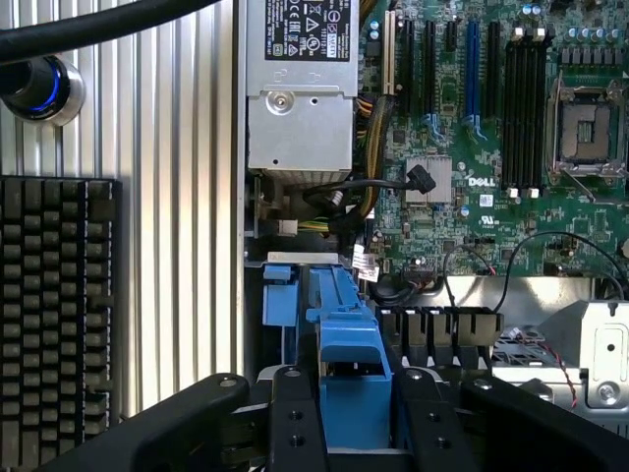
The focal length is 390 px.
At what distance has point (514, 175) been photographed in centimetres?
37.9

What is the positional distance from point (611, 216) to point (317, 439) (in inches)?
17.09

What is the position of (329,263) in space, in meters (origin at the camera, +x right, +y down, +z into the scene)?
(0.010, 0.014, 0.240)

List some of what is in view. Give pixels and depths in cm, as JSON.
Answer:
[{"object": "power supply", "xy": [300, 107], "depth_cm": 23.1}, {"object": "black keyboard", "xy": [54, 314], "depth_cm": 37.3}, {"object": "disk", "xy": [350, 333], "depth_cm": 11.8}, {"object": "motherboard", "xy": [490, 197], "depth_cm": 38.3}, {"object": "table", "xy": [177, 197], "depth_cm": 40.1}]

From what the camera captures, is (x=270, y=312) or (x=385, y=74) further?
(x=385, y=74)

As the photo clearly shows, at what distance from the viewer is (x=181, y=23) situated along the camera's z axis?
0.392 m

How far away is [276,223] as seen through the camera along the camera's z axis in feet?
0.951

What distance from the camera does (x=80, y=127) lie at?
0.399 m

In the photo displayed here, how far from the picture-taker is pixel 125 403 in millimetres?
417

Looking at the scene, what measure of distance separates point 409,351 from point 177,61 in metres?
0.359

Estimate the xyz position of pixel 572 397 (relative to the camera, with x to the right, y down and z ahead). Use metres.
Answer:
(0.209, 0.127, 0.309)

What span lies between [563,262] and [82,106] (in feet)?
1.698

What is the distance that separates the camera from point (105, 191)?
37.7 cm

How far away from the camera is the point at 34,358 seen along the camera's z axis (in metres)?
0.373

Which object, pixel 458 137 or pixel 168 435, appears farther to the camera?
pixel 458 137

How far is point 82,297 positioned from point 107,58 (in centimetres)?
24.5

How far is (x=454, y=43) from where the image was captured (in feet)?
1.210

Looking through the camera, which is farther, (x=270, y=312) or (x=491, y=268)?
(x=491, y=268)
